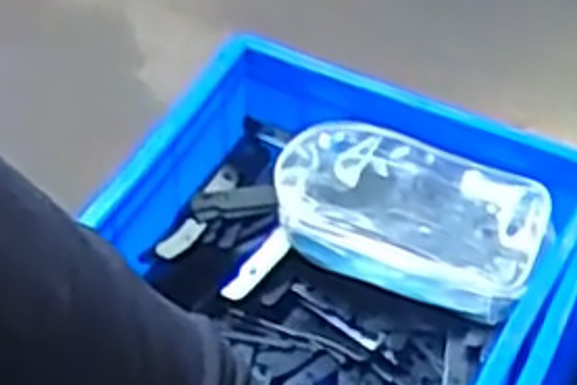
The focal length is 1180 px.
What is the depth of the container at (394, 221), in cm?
84.5
